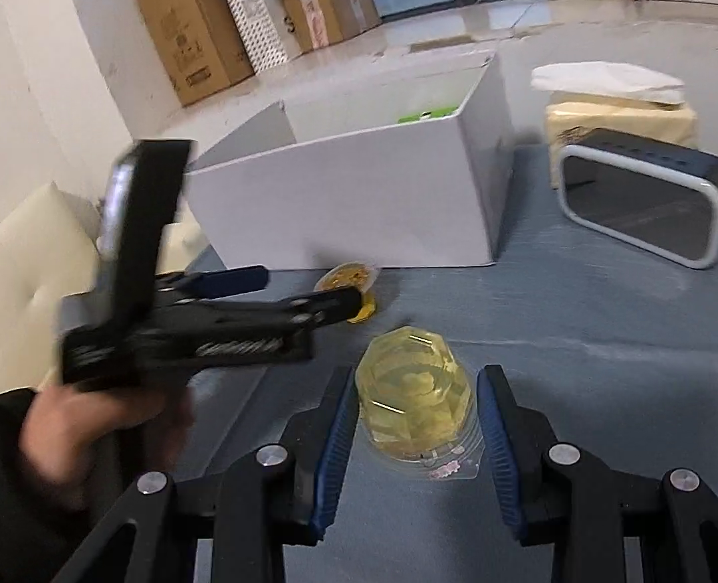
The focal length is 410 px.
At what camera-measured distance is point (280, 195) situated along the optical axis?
0.32 meters

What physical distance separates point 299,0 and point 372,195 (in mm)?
772

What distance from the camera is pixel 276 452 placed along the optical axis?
82 millimetres

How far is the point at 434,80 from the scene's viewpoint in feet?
1.27

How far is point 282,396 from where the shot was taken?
27.0cm

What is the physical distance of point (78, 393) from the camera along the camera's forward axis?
0.14 metres

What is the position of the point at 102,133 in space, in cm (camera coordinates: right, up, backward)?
(-72.9, 41.9, -91.0)

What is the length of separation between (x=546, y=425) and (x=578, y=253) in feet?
0.72

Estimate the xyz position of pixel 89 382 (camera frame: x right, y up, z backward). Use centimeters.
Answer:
(-11.8, -4.0, -14.7)

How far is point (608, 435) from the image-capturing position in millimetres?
166

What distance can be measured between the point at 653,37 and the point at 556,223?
0.935ft

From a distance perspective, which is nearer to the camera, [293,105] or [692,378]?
[692,378]

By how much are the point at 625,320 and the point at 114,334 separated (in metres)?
0.27

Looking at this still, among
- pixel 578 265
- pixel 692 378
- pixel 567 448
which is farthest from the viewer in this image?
pixel 578 265

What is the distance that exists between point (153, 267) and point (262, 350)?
0.06m

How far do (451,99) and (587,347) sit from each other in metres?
0.30

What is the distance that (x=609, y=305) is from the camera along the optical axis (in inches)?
8.71

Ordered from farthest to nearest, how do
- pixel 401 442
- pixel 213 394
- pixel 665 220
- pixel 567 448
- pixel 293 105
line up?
pixel 293 105 → pixel 213 394 → pixel 665 220 → pixel 401 442 → pixel 567 448

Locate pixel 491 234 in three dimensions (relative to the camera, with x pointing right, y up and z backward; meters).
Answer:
(0.096, 0.041, -0.284)

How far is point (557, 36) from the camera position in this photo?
0.36 meters

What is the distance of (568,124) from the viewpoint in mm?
280

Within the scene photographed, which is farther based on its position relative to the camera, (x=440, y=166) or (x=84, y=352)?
(x=440, y=166)
